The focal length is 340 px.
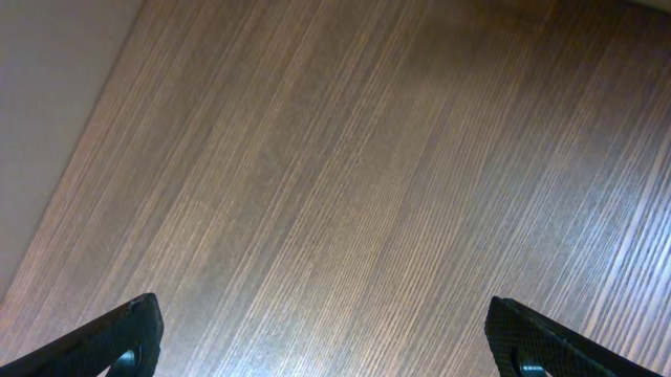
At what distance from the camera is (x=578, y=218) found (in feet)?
0.91

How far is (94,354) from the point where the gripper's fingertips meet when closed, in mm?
55

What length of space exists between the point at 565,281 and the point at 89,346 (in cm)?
32.0

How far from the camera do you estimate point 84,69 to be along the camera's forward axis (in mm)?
338

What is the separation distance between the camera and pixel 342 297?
30.2cm

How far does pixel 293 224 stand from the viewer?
0.32 m

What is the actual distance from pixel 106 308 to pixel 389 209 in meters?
0.30

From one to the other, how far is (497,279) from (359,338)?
0.13 meters

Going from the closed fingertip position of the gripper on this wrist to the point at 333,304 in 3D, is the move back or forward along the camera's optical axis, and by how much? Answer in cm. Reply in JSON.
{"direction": "forward", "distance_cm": 20.8}

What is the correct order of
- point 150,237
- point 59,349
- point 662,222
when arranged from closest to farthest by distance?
point 59,349, point 662,222, point 150,237

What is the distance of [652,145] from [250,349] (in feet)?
1.26

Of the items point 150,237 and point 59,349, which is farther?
point 150,237

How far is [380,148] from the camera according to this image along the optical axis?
312mm

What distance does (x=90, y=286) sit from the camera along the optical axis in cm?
34.3

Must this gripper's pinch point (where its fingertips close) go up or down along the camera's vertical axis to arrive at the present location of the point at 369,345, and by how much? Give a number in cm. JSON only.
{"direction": "down", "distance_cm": 10.1}

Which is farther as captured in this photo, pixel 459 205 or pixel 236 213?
pixel 236 213

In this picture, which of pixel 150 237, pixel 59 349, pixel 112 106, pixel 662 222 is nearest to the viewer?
pixel 59 349

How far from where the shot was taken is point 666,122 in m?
0.28

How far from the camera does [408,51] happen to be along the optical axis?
1.044 feet

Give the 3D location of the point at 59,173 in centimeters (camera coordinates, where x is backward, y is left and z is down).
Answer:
(-35.8, 29.0, -1.6)

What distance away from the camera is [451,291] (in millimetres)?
288

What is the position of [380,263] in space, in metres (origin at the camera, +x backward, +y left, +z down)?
(-0.300, -0.042, 0.067)

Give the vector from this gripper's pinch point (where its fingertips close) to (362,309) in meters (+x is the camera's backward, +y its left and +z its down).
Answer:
(-0.203, -0.027, 0.072)

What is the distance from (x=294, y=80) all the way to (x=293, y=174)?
94 mm

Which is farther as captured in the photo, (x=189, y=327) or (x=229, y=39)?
(x=229, y=39)

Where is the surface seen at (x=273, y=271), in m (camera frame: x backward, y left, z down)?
(-0.315, 0.054, 0.078)

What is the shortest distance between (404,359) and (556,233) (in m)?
0.17
